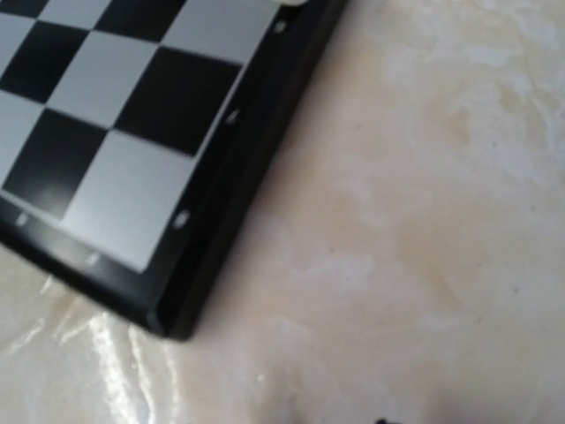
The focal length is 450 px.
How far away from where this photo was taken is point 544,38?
128 millimetres

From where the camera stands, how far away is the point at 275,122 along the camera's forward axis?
12.6 centimetres

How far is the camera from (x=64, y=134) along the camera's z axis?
134mm

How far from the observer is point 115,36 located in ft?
0.465

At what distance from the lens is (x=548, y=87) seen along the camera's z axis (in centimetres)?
12.3

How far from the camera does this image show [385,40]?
0.139 meters

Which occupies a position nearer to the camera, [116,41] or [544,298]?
[544,298]

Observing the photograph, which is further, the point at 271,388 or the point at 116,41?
the point at 116,41

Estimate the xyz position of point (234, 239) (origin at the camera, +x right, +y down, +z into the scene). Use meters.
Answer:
(-0.013, 0.008, 0.130)

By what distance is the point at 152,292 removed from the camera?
113mm

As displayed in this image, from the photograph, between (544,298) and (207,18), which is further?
(207,18)

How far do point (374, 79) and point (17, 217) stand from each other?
0.120 metres

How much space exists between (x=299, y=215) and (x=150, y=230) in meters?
0.042

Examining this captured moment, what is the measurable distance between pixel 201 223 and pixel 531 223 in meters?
0.089

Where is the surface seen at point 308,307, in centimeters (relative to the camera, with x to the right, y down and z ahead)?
(0.8, 2.6, 12.0)

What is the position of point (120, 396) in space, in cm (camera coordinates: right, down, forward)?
(-4.7, 5.4, 12.3)

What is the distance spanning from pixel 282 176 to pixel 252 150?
0.016 meters

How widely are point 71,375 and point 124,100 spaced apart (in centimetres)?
8.7

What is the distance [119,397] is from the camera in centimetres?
12.3

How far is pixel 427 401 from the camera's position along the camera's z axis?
0.107 meters

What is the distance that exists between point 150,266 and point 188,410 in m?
0.042
